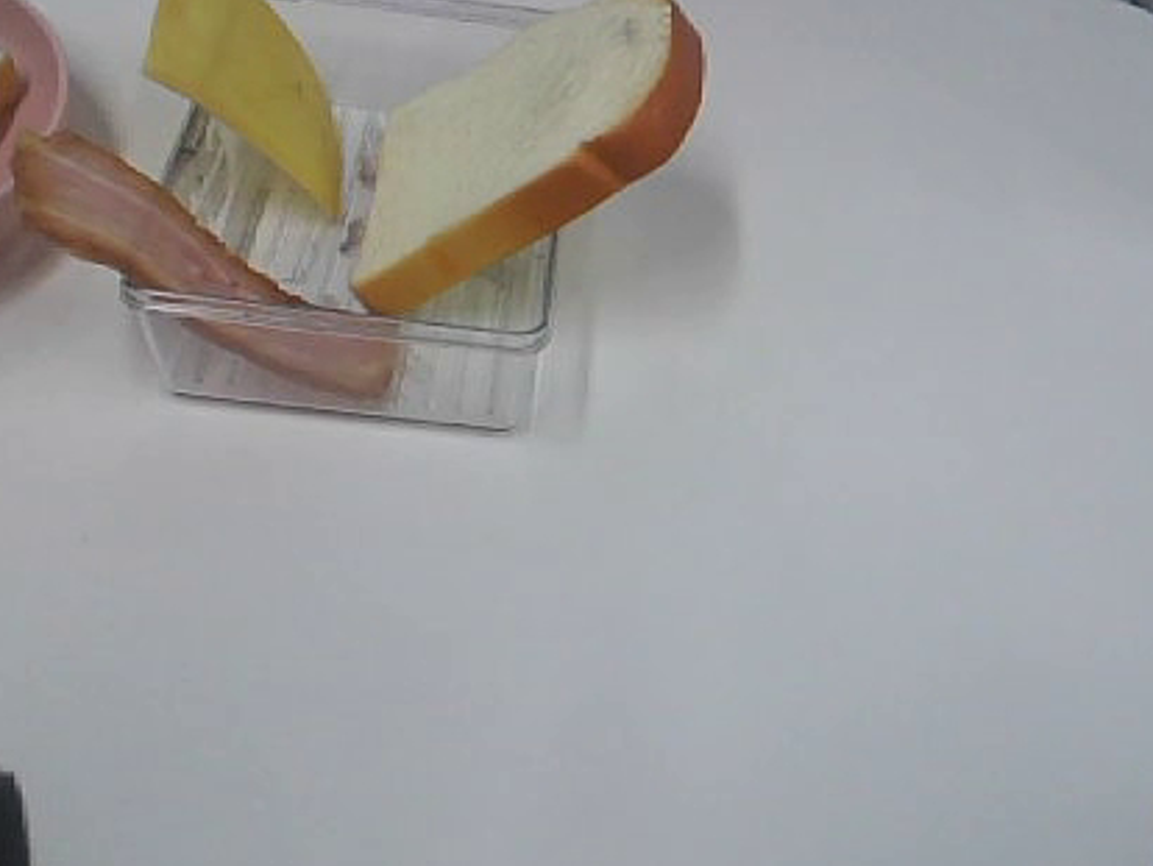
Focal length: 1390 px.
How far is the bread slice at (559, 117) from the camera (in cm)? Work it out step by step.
Real span: about 13.1 cm
Edges: (362, 239), (696, 33)
Apparent span = sqrt((696 - 362)^2 + (239 - 33)^2) = 392 px
Depth = focal length * real span / apparent span = 1390 * 13.1 / 392 = 46.5 cm
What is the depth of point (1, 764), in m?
0.37
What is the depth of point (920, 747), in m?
0.40
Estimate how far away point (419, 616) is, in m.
0.41
